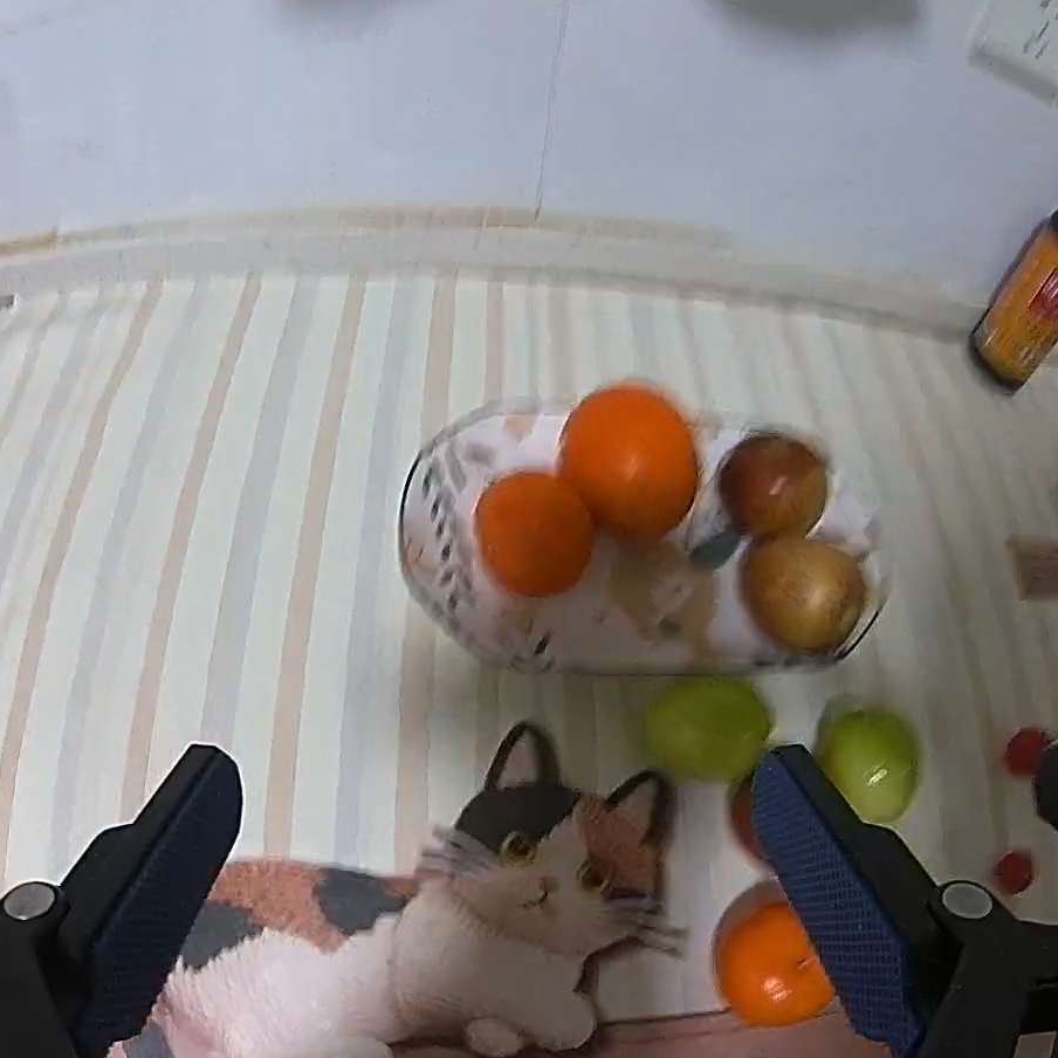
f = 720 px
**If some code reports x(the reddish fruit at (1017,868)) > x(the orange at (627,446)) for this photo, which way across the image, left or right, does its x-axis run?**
Right.

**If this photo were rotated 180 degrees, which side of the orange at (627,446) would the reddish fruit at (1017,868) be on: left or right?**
Left.

